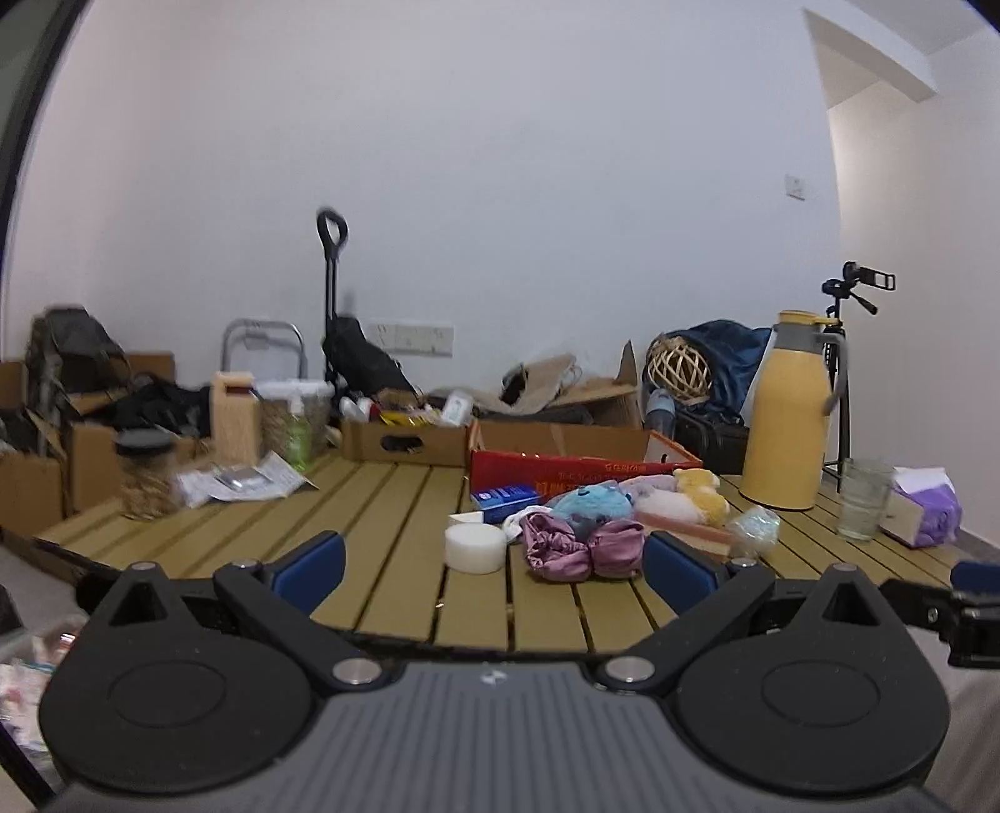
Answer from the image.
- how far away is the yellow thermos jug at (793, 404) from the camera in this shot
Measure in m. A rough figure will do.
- About 0.60 m
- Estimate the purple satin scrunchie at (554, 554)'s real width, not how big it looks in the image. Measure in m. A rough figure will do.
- About 0.06 m
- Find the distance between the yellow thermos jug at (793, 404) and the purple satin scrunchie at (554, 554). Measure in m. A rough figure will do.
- About 0.46 m
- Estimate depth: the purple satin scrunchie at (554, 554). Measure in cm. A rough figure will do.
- About 41 cm
